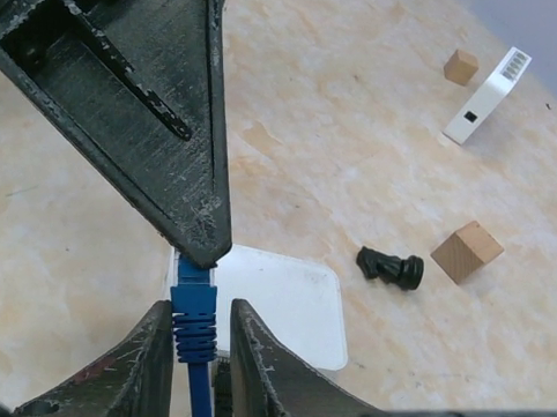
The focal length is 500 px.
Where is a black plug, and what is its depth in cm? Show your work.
Pixel: (384, 267)
Edge pixels: (358, 263), (422, 275)
Span in pixels = √((422 − 358)² + (275 − 263)²) = 65 px
Actual span ≈ 4.2 cm
Depth = focal length × actual span / span in pixels = 500 × 4.2 / 65 = 32.3 cm
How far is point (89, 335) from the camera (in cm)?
25.9
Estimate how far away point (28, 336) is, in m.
0.249
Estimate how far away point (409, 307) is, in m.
0.338
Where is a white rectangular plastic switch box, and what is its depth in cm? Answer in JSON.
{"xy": [503, 77], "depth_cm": 43.9}
